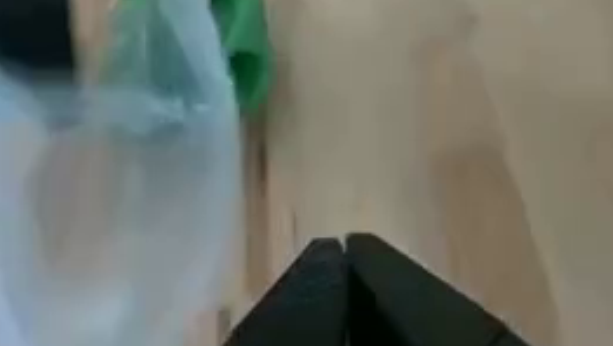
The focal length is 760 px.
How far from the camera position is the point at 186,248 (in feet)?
1.012

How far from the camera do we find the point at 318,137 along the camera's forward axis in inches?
12.90

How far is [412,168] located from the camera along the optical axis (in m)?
0.307

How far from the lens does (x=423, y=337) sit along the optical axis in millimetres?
74

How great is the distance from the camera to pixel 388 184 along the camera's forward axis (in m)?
0.305

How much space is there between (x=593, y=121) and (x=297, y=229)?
0.403ft

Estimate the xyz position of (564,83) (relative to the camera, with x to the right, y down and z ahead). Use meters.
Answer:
(0.104, -0.036, 0.313)

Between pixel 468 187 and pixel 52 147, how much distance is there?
7.78 inches

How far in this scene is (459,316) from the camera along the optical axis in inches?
3.13

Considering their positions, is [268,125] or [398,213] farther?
[268,125]

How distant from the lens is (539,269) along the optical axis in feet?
0.882

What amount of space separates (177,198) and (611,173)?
0.172 m

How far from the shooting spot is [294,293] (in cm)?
8.5

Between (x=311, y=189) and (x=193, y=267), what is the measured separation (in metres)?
0.057

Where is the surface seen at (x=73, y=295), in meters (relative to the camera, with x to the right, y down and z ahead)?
(-0.095, 0.050, 0.307)

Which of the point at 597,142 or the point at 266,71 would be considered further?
the point at 266,71

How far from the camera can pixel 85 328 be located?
296mm

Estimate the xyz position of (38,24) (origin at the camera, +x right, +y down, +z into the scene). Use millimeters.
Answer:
(-83, -46, 229)

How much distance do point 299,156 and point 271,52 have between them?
0.199ft

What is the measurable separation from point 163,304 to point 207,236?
0.033m

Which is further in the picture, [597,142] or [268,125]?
[268,125]
